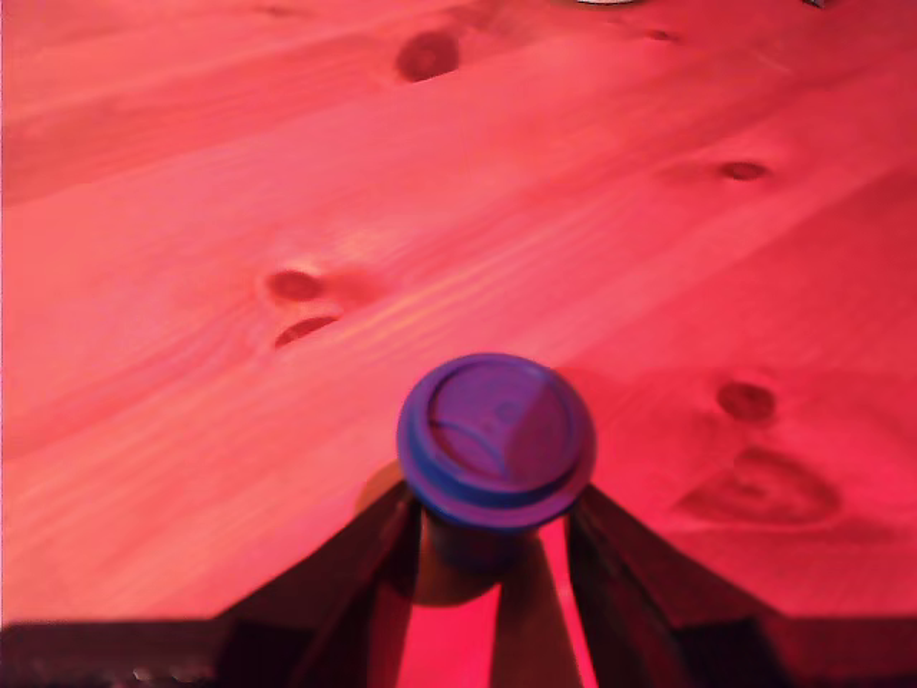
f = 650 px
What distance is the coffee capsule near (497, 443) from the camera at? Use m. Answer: 0.102 meters
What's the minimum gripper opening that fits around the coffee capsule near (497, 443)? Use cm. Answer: 3.1 centimeters
